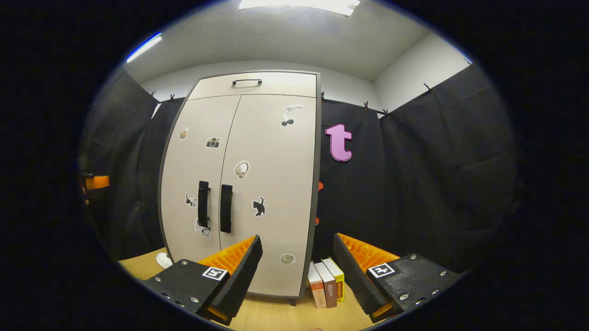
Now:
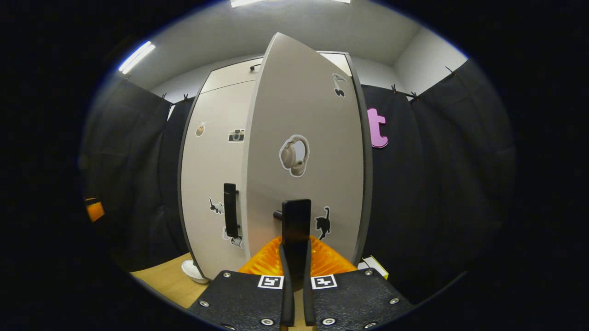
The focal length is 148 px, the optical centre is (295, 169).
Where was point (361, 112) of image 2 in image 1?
[316, 131]
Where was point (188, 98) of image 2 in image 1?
[174, 98]
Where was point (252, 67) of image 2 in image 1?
[234, 81]
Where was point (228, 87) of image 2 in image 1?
[211, 98]
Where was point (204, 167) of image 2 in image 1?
[183, 166]
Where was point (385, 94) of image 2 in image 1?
[355, 111]
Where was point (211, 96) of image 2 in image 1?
[197, 104]
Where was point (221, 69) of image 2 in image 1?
[208, 79]
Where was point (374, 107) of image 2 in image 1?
[342, 123]
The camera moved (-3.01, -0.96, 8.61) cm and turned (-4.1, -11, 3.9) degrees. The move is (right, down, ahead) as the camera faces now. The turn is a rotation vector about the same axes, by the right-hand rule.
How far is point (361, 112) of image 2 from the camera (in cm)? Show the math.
Same point in image 1: (316, 131)
Lens distortion: too large to triangulate
Depth ≈ 29.6 cm
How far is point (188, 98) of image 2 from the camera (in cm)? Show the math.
Same point in image 1: (174, 98)
Lens distortion: too large to triangulate
Depth ≈ 93.8 cm
